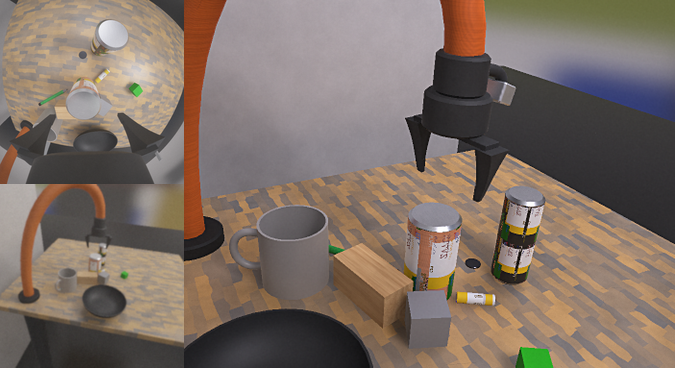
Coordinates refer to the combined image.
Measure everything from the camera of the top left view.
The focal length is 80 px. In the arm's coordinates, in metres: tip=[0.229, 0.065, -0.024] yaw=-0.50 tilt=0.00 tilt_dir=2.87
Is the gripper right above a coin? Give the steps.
Coin: at (83, 55)
Where the gripper would land: (86, 102)
Offset right in the image ≈ -0.009 m
Offset up in the image ≈ 0.089 m
Image right, in the arm's axes = (cos(yaw), sin(yaw)) = (cos(-0.50), sin(-0.50)) = (0.878, -0.479)
Image up, in the arm's axes = (-sin(yaw), cos(yaw)) = (0.479, 0.878)
Move = offset right · image right + offset up · image up = -0.009 · (0.878, -0.479) + 0.089 · (0.479, 0.878) = (0.035, 0.082) m
Goal = tip + move = (0.229, 0.065) + (0.035, 0.082) = (0.264, 0.147) m
Length of the move = √(0.035² + 0.082²) = 0.089 m
Lined up (within 0.02 m)? 0.089 ≥ 0.02, so no
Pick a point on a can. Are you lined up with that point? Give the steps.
Can: at (83, 100)
Where the gripper would land: (86, 102)
Offset right in the image ≈ -0.005 m
Offset up in the image ≈ 0.004 m
Image right, in the arm's axes = (cos(yaw), sin(yaw)) = (cos(-0.50), sin(-0.50)) = (0.878, -0.479)
Image up, in the arm's axes = (-sin(yaw), cos(yaw)) = (0.479, 0.878)
Move = offset right · image right + offset up · image up = -0.005 · (0.878, -0.479) + 0.004 · (0.479, 0.878) = (-0.002, 0.006) m
Goal = tip + move = (0.229, 0.065) + (-0.002, 0.006) = (0.227, 0.071) m
Length of the move = √((-0.002)² + 0.006²) = 0.006 m
Lined up (within 0.02 m)? 0.006 < 0.02, so yes
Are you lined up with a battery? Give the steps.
Battery: at (102, 75)
Where the gripper would land: (86, 102)
Offset right in the image ≈ 0.047 m
Offset up in the image ≈ 0.028 m
Image right, in the arm's axes = (cos(yaw), sin(yaw)) = (cos(-0.50), sin(-0.50)) = (0.878, -0.479)
Image up, in the arm's axes = (-sin(yaw), cos(yaw)) = (0.479, 0.878)
Move = offset right · image right + offset up · image up = 0.047 · (0.878, -0.479) + 0.028 · (0.479, 0.878) = (0.055, 0.002) m
Goal = tip + move = (0.229, 0.065) + (0.055, 0.002) = (0.284, 0.067) m
Length of the move = √(0.055² + 0.002²) = 0.055 m
Lined up (within 0.02 m)? 0.055 ≥ 0.02, so no
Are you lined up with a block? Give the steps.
Block: at (104, 105)
Where the gripper would land: (86, 102)
Offset right in the image ≈ 0.052 m
Offset up in the image ≈ -0.051 m
Image right, in the arm's axes = (cos(yaw), sin(yaw)) = (cos(-0.50), sin(-0.50)) = (0.878, -0.479)
Image up, in the arm's axes = (-sin(yaw), cos(yaw)) = (0.479, 0.878)
Move = offset right · image right + offset up · image up = 0.052 · (0.878, -0.479) + (-0.051) · (0.479, 0.878) = (0.021, -0.070) m
Goal = tip + move = (0.229, 0.065) + (0.021, -0.070) = (0.250, -0.005) m
Length of the move = √(0.021² + (-0.070)²) = 0.073 m
Lined up (within 0.02 m)? 0.073 ≥ 0.02, so no
